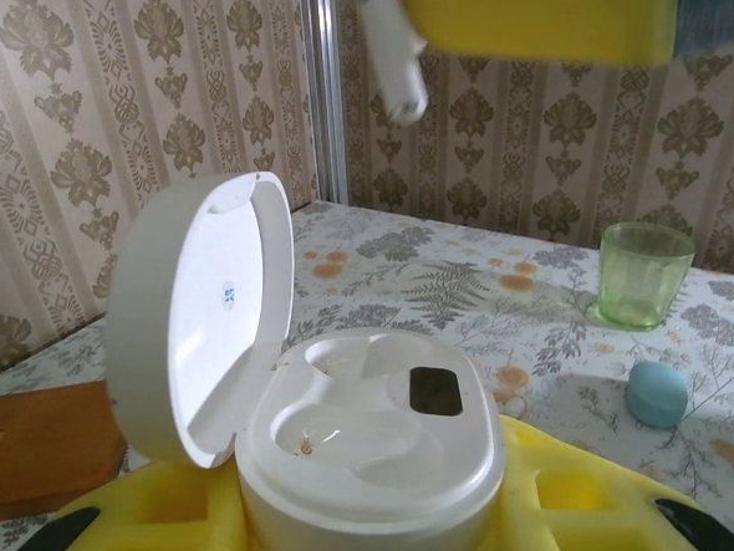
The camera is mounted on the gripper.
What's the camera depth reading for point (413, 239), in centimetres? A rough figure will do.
71

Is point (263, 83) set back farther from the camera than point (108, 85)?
yes

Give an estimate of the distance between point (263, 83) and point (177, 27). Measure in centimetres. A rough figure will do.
16

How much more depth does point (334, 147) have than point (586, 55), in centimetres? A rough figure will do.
78

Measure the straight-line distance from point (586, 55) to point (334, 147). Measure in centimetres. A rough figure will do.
81

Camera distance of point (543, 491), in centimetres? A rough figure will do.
7

